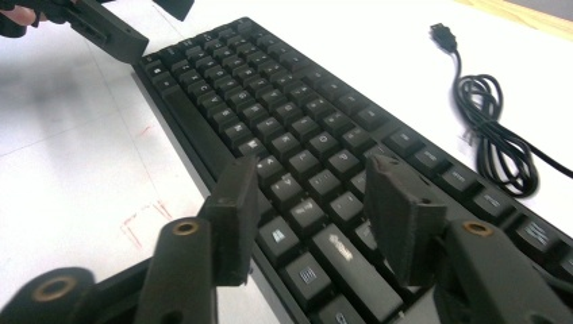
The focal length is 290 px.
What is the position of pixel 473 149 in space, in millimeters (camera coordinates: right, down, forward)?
(130, -8, 202)

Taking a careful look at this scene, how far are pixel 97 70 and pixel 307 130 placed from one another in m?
0.23

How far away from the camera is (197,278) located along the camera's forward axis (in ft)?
0.18

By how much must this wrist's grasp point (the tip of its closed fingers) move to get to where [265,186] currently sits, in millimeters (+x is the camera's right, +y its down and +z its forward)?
(-20, 8, 55)

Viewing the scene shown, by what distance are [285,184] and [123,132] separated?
14.6 cm

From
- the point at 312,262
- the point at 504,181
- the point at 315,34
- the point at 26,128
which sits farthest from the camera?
the point at 315,34

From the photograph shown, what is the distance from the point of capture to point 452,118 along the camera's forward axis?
222 mm

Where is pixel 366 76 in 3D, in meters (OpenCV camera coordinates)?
(0.072, -0.076, 0.261)

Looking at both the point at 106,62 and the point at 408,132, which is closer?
the point at 408,132

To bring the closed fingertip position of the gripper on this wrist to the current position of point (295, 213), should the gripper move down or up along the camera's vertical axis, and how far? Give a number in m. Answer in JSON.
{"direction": "down", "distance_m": 0.021}

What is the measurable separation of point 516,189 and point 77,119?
319 mm

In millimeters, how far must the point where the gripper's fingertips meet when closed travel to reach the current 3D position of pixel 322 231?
44

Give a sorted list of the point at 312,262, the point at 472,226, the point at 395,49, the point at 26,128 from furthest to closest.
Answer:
the point at 395,49 > the point at 26,128 > the point at 312,262 > the point at 472,226

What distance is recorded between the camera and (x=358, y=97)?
20.6 cm

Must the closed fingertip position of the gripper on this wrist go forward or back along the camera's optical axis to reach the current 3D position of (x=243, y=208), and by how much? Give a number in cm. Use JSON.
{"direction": "back", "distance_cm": 3.6}

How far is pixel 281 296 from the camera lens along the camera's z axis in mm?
132

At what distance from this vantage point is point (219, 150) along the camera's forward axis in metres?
0.19

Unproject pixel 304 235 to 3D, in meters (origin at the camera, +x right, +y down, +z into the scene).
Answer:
(0.009, 0.037, 0.147)

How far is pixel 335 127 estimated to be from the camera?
18.8 centimetres

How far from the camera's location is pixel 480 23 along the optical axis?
0.31 meters

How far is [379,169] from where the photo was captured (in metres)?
0.09

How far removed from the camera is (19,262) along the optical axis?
0.16m

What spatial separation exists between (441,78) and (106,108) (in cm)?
28.9

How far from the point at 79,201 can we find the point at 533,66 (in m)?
0.38

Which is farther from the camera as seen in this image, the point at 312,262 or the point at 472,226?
the point at 312,262

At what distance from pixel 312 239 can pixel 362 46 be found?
223 mm

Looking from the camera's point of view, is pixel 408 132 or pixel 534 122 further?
pixel 534 122
